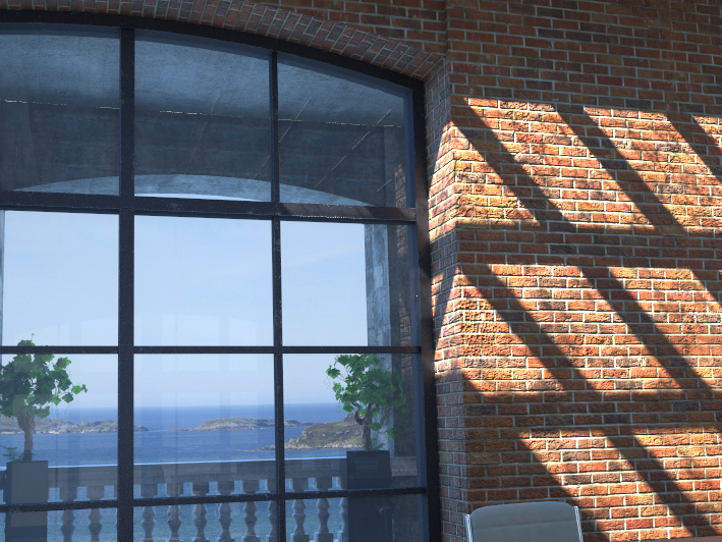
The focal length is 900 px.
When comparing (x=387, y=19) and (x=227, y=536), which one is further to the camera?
(x=387, y=19)

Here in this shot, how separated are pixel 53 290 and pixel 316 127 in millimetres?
1828

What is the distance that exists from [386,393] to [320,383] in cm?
41

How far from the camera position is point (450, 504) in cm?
511

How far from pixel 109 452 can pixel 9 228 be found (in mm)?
1338

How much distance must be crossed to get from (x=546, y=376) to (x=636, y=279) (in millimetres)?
852

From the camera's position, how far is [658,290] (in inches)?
215

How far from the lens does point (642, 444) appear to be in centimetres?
526

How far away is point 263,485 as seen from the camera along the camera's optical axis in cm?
504

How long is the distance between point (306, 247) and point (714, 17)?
3027 millimetres

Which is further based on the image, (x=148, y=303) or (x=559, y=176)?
(x=559, y=176)

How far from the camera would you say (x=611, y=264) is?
541 centimetres

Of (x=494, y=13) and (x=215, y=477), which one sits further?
(x=494, y=13)

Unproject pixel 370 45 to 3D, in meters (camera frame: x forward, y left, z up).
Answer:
(5.37, -0.05, 1.32)

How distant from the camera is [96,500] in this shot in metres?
4.76

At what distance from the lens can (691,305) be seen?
18.1ft

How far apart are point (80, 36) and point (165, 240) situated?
1272 millimetres

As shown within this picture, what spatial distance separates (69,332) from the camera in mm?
4864

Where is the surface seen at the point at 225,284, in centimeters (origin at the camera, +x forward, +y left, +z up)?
(517, 78, -8)

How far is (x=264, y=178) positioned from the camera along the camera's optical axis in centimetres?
536

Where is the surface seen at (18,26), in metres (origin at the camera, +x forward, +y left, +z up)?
(5.04, 1.91, 1.36)
